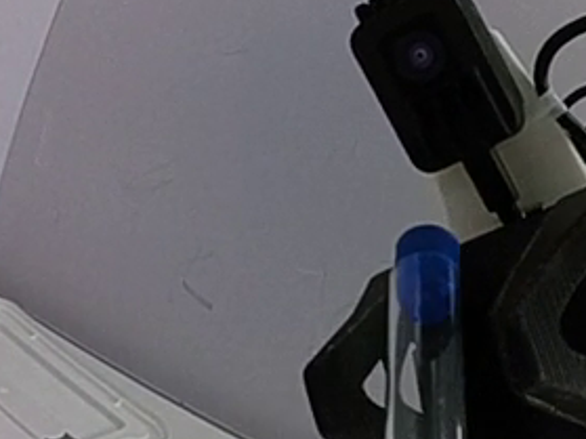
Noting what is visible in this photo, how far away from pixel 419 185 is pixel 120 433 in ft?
1.242

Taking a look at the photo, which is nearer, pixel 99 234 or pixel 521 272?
pixel 521 272

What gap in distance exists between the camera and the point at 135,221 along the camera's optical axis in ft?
2.639

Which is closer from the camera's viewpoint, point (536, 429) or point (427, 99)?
point (536, 429)

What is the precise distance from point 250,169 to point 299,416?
272 millimetres

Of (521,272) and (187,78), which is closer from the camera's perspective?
(521,272)

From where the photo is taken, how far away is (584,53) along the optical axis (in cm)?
60.2

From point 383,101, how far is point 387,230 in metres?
0.517

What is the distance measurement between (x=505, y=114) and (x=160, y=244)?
64.1 cm

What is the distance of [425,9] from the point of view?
0.192m

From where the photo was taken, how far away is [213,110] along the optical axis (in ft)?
2.509

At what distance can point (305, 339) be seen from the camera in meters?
0.751

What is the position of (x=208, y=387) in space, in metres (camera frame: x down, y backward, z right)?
(0.187, -0.791, -0.097)

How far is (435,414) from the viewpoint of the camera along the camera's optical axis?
10.3 centimetres

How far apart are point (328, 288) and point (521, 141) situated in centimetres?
55.4

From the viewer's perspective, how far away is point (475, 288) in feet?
0.582

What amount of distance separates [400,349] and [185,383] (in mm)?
717

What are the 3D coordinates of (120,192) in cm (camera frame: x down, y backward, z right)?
(-3.1, -80.8, -19.8)

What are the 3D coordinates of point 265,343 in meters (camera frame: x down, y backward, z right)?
(0.133, -0.766, -0.031)

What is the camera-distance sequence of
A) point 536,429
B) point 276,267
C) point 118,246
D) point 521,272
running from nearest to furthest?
point 521,272
point 536,429
point 276,267
point 118,246

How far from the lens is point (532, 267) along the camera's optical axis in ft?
0.417

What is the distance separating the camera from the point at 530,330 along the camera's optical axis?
0.114 meters

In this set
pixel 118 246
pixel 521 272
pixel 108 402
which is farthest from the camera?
pixel 118 246
